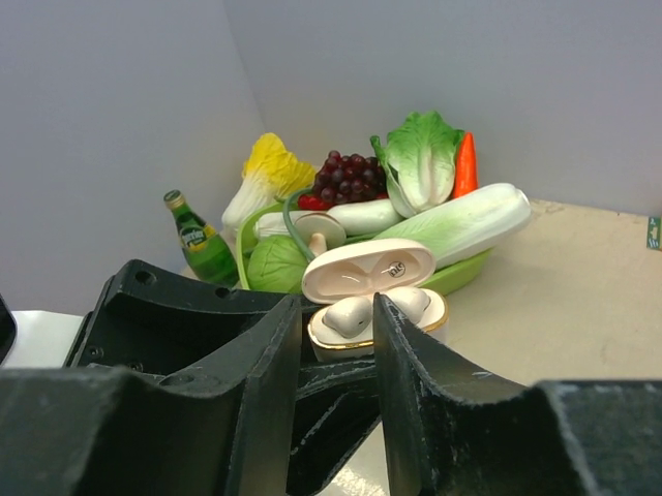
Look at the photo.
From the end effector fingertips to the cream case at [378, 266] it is 2 centimeters.
